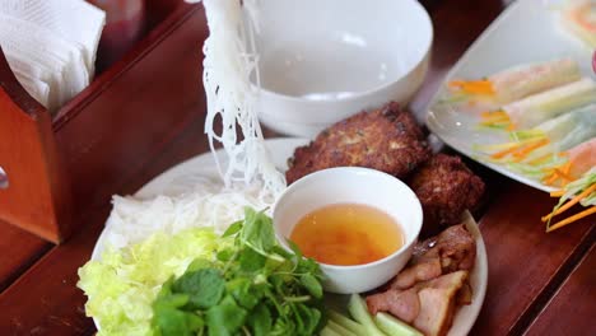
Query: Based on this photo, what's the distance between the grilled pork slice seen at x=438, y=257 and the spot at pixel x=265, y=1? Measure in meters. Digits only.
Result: 0.28
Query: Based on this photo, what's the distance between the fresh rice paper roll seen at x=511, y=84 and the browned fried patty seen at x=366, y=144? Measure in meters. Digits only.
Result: 0.14
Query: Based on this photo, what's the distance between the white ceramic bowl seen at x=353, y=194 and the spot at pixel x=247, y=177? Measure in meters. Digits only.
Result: 0.07
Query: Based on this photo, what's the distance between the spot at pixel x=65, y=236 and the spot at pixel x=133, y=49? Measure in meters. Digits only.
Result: 0.13
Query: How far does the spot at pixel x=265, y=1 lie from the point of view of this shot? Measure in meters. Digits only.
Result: 0.99
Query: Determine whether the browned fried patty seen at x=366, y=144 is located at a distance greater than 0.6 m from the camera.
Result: Yes.
